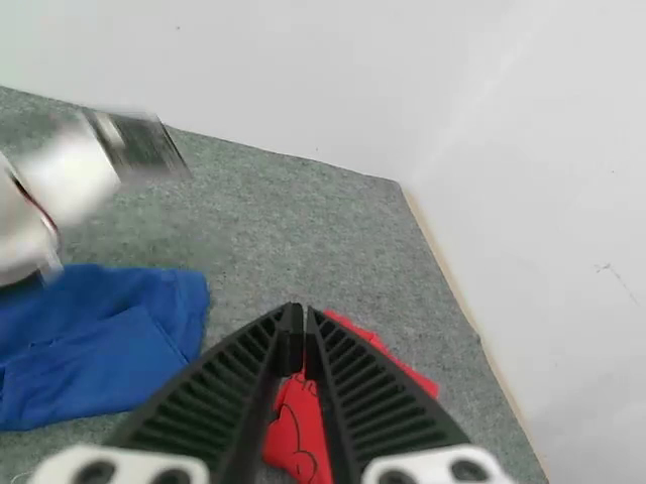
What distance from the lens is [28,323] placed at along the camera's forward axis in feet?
1.112

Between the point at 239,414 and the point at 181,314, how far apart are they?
1.095ft

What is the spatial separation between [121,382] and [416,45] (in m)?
0.463

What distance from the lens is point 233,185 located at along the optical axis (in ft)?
1.788

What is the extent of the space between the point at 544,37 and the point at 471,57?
0.268ft

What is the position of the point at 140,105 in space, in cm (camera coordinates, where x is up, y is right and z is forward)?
(15.8, -22.0, 52.5)

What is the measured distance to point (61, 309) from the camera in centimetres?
35.7

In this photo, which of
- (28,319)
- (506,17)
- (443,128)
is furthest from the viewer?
(443,128)

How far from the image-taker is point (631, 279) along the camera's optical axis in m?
0.442

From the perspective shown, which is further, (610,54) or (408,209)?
(408,209)

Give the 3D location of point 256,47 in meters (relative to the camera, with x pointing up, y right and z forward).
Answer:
(0.212, -0.082, 0.496)

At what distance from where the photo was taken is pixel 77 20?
0.441 meters

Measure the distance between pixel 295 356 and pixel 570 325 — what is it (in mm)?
463

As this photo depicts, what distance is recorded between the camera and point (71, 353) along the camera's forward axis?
341 mm

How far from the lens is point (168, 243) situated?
44.9cm

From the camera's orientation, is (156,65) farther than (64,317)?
Yes

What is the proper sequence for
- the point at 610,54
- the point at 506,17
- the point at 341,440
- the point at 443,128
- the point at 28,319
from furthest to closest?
1. the point at 443,128
2. the point at 506,17
3. the point at 610,54
4. the point at 28,319
5. the point at 341,440

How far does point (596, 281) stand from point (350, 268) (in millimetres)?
263

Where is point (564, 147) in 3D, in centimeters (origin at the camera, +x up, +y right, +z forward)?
(10.5, 25.5, 50.1)

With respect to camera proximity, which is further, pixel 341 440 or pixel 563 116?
pixel 563 116

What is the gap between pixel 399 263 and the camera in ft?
1.979

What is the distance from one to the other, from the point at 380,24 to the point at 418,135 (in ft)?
0.601

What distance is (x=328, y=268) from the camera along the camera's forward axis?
533 mm
